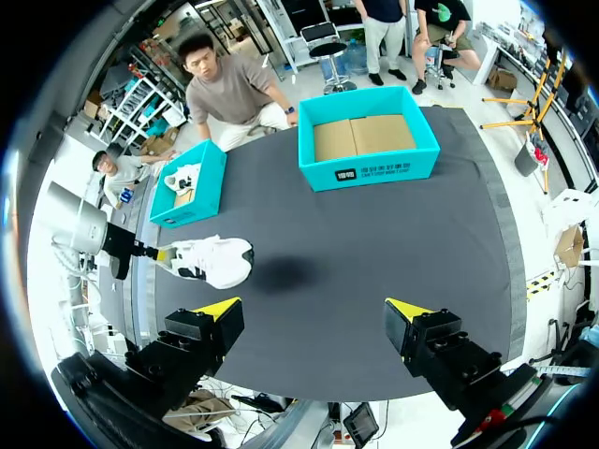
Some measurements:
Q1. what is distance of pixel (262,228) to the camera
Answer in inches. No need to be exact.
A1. 25 in

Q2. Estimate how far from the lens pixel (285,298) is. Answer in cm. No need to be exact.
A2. 54 cm

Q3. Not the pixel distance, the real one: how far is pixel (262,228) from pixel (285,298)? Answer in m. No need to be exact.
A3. 0.24 m

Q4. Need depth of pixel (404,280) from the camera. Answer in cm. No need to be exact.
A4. 47 cm

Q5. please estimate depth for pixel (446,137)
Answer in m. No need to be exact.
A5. 0.53 m

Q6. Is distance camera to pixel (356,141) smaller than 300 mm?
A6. No

